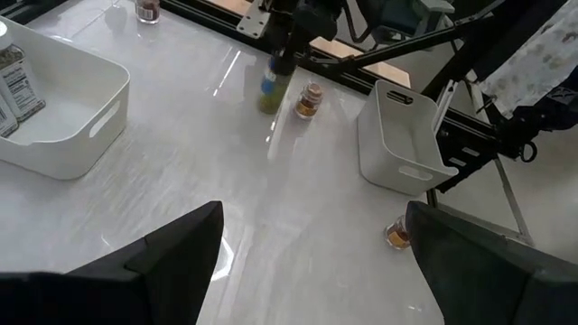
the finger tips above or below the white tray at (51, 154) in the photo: below
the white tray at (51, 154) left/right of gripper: left
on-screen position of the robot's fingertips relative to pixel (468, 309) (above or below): above
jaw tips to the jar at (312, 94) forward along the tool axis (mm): 411
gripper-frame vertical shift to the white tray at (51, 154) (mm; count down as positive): 33
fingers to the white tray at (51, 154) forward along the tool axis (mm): 175
